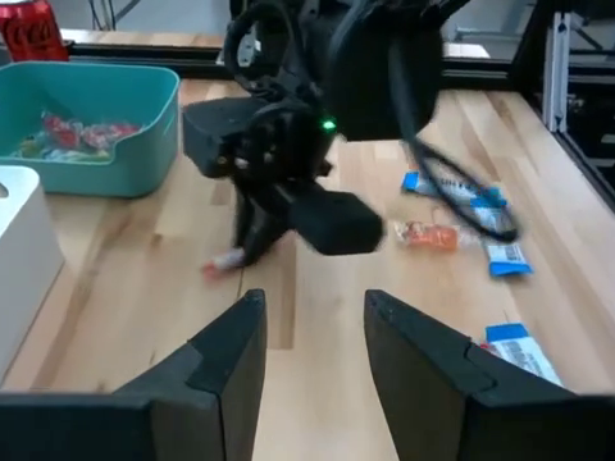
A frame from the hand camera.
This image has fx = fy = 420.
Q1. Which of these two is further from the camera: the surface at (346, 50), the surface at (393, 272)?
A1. the surface at (393, 272)

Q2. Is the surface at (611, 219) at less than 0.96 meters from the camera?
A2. yes

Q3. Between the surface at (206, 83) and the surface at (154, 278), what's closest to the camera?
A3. the surface at (154, 278)

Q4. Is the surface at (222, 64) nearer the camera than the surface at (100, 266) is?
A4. no

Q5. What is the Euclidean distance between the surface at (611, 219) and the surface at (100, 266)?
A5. roughly 0.48 meters

